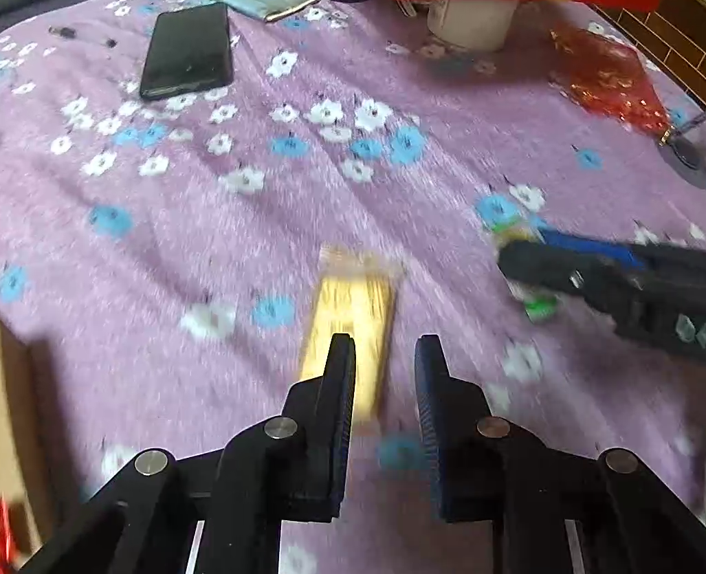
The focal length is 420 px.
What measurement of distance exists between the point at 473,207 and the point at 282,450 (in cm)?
20.2

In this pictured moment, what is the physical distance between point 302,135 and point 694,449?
0.317 meters

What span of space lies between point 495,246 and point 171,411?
19.2 cm

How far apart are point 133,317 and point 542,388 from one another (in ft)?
0.688

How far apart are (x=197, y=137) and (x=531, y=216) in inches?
8.92

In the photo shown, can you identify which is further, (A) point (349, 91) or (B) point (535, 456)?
(A) point (349, 91)

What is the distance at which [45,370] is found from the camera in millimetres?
176

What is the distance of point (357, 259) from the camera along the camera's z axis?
0.223 meters

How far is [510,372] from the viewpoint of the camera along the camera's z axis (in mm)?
199

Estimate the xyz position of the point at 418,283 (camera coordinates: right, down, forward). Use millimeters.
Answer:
(34, -2, 220)

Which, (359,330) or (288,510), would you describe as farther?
(359,330)

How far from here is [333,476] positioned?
0.075 meters

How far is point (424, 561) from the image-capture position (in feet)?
0.503

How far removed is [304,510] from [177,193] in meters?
0.212

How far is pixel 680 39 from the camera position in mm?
653

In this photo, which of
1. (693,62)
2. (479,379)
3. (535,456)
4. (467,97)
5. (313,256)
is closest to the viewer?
(535,456)

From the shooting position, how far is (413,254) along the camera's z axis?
228mm

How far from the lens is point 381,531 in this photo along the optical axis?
16.0 centimetres

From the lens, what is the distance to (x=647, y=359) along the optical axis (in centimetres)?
20.4

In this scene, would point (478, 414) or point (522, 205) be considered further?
point (522, 205)

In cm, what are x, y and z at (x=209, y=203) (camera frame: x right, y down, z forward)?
(-8.3, -4.6, 23.1)

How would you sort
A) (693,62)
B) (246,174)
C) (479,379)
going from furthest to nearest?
(693,62) > (246,174) > (479,379)

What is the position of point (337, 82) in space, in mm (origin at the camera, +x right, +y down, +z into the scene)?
(-12, -144, 277)
